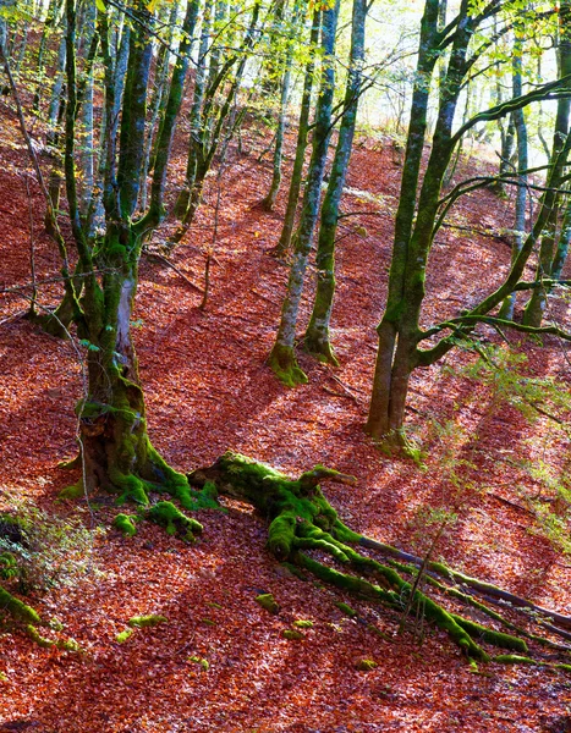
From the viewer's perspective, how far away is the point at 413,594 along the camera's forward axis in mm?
6832

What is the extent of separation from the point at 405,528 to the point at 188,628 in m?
4.57

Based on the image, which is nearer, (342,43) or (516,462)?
(516,462)

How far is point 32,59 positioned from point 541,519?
20422mm

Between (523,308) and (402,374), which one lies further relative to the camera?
(523,308)

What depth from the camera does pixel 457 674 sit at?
6434mm

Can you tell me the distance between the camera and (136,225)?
7.76 m

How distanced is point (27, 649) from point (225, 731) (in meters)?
1.52

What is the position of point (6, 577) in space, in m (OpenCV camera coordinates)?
(-2.16, 1.63, 5.13)

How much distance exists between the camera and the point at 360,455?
11.4 m

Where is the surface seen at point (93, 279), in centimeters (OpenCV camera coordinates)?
(-205, -93, 706)

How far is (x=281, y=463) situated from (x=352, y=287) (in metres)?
9.28

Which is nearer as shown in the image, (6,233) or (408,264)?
(408,264)

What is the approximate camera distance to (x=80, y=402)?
7.97 m

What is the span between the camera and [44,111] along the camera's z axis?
18000 millimetres

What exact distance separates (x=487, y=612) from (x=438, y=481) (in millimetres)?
3651

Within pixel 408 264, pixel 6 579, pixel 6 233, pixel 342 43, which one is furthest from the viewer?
pixel 342 43

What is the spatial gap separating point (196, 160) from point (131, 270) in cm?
998

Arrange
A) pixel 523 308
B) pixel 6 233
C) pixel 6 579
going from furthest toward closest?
pixel 523 308, pixel 6 233, pixel 6 579

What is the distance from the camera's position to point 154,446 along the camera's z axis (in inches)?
375

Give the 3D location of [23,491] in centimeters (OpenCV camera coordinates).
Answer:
(-282, 135, 713)

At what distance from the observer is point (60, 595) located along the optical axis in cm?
544

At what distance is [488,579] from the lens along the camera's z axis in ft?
29.6
